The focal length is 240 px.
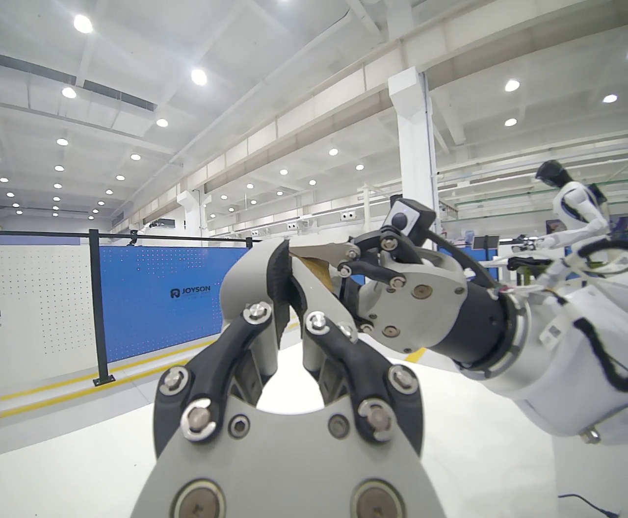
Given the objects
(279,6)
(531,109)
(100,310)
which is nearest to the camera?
(100,310)

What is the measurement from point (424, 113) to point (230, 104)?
3571 mm

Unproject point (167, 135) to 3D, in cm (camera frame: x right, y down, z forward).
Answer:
(-291.5, -284.5, 511.0)

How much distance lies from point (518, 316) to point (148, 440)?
1.652 feet

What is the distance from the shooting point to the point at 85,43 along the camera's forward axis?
9.201 ft

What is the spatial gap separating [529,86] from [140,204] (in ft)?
31.16

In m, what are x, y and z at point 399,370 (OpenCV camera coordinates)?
(0.035, 0.037, 0.079)

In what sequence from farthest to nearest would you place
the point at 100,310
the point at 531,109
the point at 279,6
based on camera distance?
the point at 531,109, the point at 279,6, the point at 100,310

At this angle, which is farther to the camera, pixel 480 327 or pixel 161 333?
pixel 161 333

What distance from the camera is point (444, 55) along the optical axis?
2.62 m

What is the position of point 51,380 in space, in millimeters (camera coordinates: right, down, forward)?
(-1729, 838, 1497)

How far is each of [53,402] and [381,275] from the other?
86.08 inches

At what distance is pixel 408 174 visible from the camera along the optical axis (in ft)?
10.24

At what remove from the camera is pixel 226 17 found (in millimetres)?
2883

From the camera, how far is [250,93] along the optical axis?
4.33 meters

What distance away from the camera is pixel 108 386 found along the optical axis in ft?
5.05

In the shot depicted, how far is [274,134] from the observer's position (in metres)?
4.63

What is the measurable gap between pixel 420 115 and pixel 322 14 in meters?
1.99

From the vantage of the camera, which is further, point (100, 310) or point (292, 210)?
point (292, 210)

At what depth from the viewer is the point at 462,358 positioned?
197 mm

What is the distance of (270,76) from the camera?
3999mm

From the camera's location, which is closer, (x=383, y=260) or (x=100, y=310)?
(x=383, y=260)

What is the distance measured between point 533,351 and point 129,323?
2.15 metres
